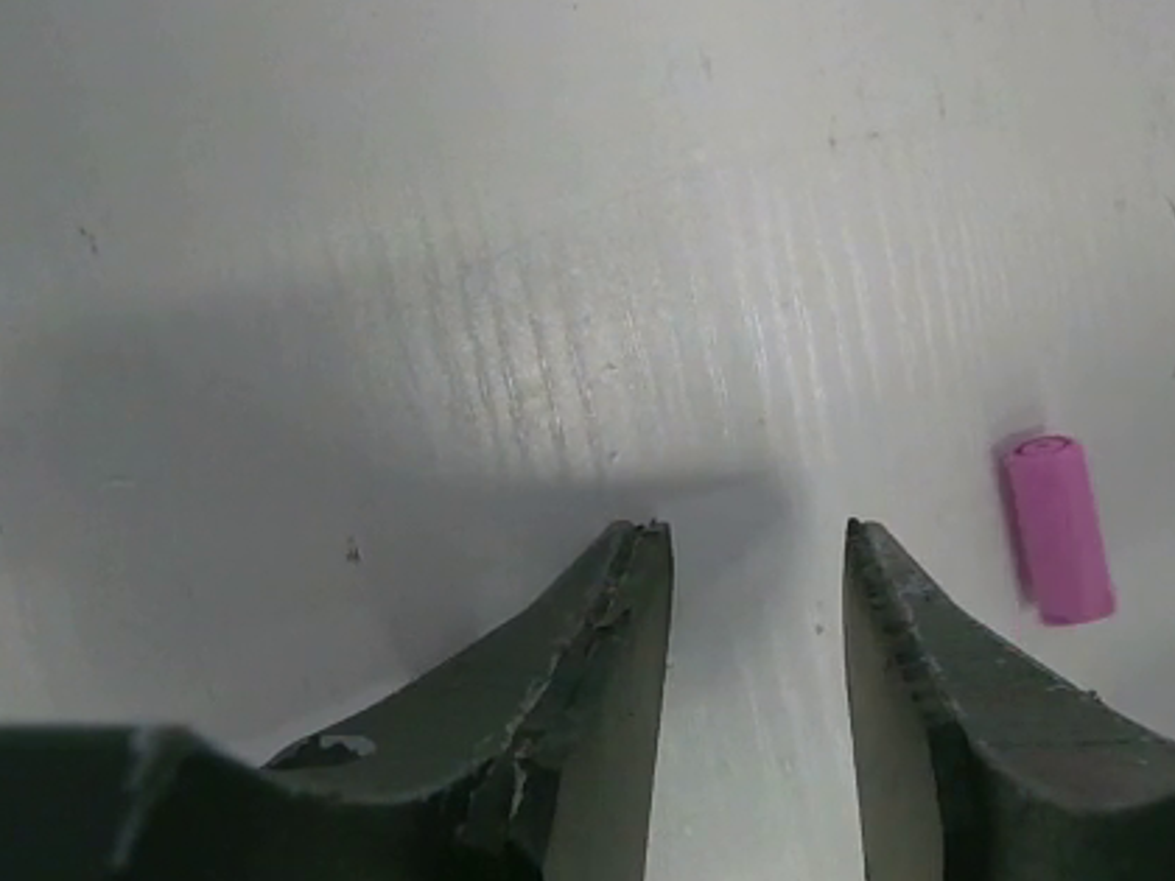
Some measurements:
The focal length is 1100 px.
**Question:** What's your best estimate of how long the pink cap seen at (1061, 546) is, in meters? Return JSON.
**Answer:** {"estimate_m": 0.032}

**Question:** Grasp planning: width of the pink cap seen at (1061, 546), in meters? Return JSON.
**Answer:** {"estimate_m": 0.014}

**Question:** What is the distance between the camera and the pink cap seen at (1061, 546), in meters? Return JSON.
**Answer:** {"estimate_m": 0.181}

